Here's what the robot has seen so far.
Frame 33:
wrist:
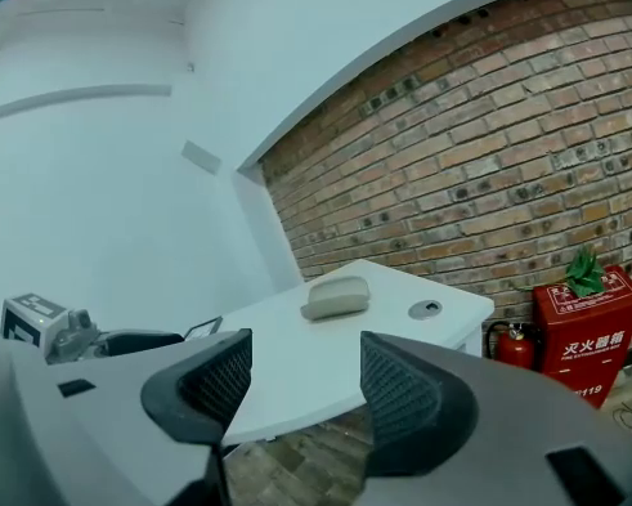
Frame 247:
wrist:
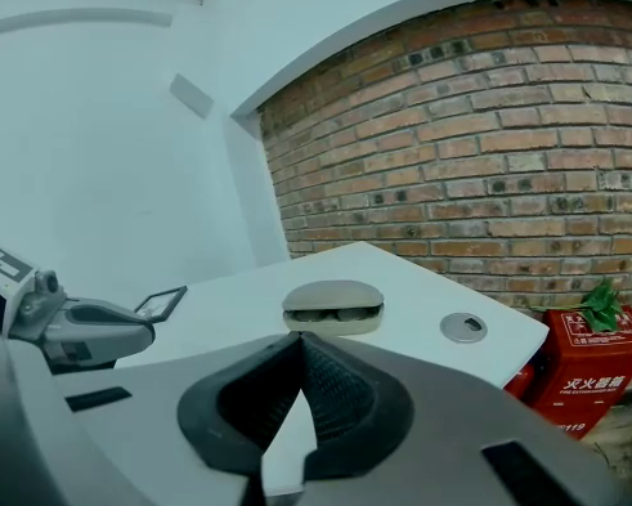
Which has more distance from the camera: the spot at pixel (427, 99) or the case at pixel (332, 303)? The spot at pixel (427, 99) is the farther one.
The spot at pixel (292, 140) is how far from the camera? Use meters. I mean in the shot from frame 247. Roughly 0.753 m.
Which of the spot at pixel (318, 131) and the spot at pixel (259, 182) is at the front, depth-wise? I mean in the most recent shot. Closer: the spot at pixel (318, 131)
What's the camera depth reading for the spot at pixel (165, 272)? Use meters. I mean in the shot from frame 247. Around 0.670 m.
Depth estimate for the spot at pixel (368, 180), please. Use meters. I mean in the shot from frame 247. The spot at pixel (368, 180) sits about 0.636 m away.
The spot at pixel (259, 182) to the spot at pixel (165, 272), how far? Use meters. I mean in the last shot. Estimated: 0.585 m.
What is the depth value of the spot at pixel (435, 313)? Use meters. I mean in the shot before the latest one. About 0.337 m.
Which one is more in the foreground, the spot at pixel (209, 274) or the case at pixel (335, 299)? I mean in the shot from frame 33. It looks like the case at pixel (335, 299) is nearer.
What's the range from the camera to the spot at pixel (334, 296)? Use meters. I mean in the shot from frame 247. It's 0.298 m away.
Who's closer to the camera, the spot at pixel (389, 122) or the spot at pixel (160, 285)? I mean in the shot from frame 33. Looks like the spot at pixel (389, 122).
